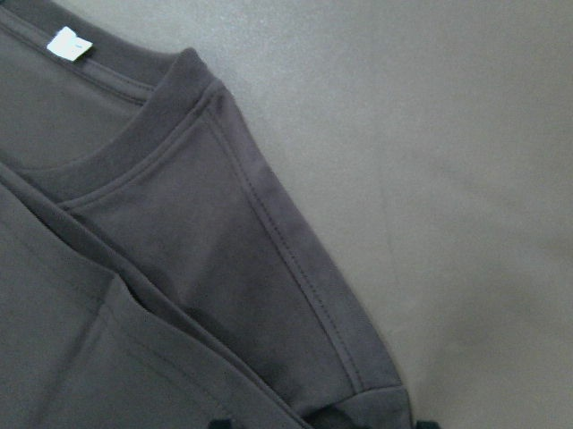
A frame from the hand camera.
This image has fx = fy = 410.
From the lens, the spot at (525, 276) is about 15 cm away.
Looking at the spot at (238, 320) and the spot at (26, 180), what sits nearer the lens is the spot at (238, 320).
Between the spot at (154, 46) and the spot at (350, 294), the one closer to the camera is the spot at (350, 294).
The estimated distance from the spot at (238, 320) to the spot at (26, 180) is 12 cm.
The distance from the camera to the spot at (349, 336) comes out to 15 cm.
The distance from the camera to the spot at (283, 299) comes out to 16 cm.
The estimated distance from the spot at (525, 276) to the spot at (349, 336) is 7 cm.
